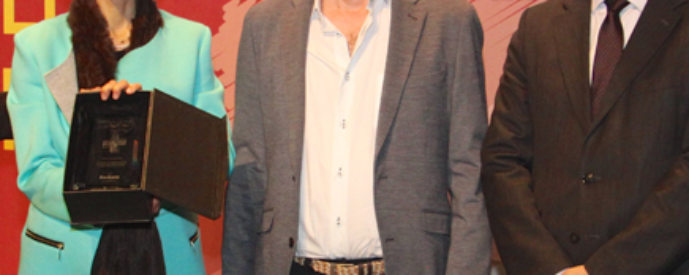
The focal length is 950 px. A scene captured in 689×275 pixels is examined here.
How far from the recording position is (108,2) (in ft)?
8.71

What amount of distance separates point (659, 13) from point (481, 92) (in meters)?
0.51

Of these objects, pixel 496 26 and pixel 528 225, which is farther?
pixel 496 26

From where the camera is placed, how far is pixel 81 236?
8.27ft

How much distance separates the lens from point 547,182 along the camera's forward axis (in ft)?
8.02

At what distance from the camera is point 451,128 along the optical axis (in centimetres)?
256

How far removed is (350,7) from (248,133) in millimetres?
458

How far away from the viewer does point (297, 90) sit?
2.58 meters

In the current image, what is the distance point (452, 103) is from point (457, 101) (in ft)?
0.05

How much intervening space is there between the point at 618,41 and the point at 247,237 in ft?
3.79

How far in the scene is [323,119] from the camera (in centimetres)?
258

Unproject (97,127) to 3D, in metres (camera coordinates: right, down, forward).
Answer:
(-0.62, -0.03, 2.41)

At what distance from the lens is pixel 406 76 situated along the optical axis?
2511 mm

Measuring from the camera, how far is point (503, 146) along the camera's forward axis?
2.51 metres

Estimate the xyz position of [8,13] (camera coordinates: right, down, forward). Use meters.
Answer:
(-1.53, -0.57, 4.34)

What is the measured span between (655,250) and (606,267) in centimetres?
12

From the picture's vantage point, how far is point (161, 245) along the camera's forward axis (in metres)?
2.55

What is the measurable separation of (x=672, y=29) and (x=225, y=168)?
3.96 ft

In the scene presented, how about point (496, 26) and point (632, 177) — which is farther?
point (496, 26)

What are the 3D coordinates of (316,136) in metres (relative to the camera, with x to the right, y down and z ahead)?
(-0.07, 0.00, 2.58)

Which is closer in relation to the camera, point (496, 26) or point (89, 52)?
point (89, 52)
